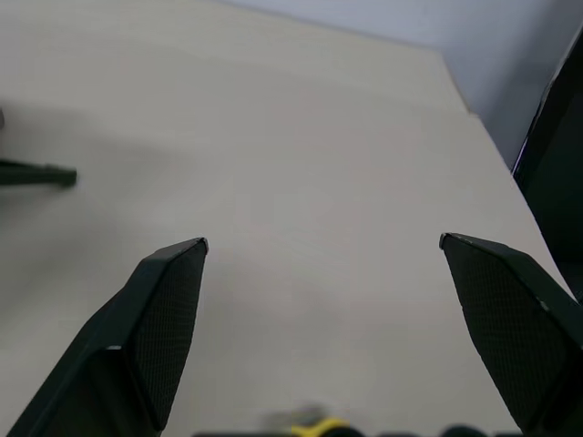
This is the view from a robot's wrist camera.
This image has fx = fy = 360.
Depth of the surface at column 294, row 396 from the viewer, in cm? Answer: That's 15.8 centimeters.
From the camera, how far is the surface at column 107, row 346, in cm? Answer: Its depth is about 5.7 centimeters.
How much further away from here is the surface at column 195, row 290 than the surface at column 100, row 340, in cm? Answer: That's about 3.7 centimeters.
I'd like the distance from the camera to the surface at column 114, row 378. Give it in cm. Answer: Depth: 5.9 centimeters.
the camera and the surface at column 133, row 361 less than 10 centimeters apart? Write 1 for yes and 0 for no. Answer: 1
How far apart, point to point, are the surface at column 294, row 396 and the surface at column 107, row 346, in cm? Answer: The distance is about 12.2 centimeters.
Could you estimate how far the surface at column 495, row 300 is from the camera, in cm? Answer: The camera is 7.8 centimeters from the surface at column 495, row 300.
